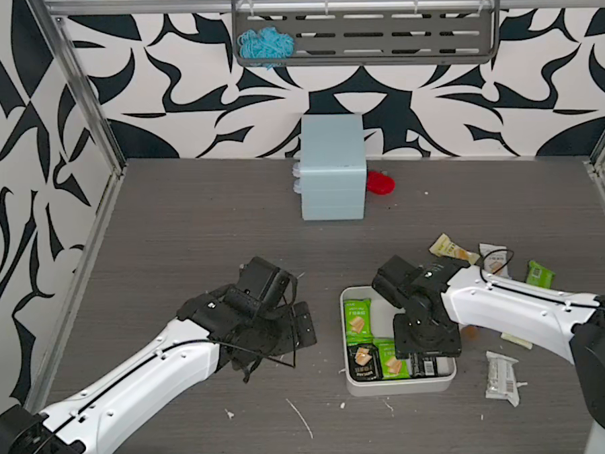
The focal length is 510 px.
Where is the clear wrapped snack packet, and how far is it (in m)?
(503, 385), 0.871 m
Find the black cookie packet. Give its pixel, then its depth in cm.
(364, 366), 87.3 cm
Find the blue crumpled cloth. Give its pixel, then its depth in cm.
(269, 46), 92.4 cm
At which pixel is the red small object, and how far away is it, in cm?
(378, 183), 117.5 cm
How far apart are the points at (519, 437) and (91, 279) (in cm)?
84.9
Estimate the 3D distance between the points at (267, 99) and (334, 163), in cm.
25.1
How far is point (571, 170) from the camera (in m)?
1.24
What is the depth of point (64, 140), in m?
1.05
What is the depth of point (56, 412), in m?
0.45
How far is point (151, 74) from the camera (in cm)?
108.0
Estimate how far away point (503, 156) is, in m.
1.25
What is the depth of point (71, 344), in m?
0.94
